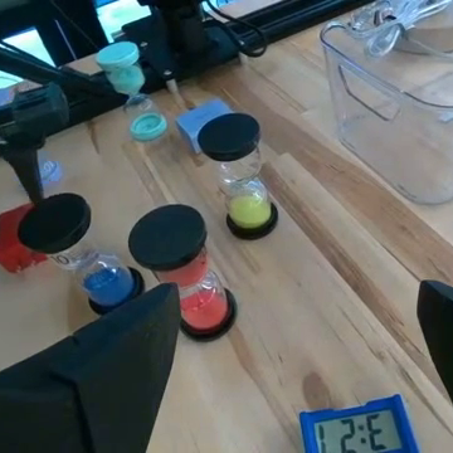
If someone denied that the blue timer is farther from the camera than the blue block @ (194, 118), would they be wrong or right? right
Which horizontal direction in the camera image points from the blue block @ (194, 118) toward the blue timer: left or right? right
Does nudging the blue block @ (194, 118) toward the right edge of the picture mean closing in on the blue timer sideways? yes
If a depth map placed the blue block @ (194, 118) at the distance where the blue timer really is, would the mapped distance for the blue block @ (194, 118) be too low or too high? too low
